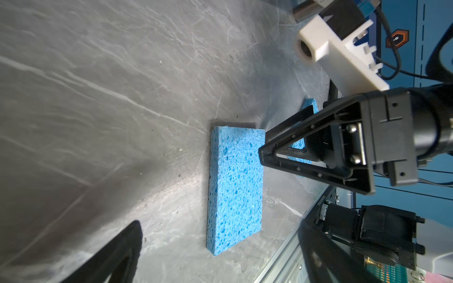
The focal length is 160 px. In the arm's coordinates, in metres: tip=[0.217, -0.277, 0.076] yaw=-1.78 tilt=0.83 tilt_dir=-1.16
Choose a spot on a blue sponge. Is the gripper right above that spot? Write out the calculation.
Blue sponge: pixel (235, 205)
Going straight down, the gripper lands at: (176, 199)
Error right in the picture: about 0.060 m
Error up in the picture: about -0.018 m
Picture right, in the arm's axes = (cos(yaw), sin(yaw)) = (cos(-1.78), sin(-1.78)) = (-0.208, -0.978)
Picture up, in the arm's axes = (-sin(yaw), cos(yaw)) = (0.978, -0.208)
Move = error right * picture right + error up * picture up = 0.060 * (-0.208, -0.978) + (-0.018) * (0.978, -0.208) = (-0.030, -0.055) m
Target = tip + move = (0.217, -0.277) + (-0.030, -0.055) = (0.187, -0.332) m
Length of the move = sqrt((-0.030)^2 + (-0.055)^2) = 0.063 m
Lined up (within 0.02 m)? 0.063 >= 0.02, so no
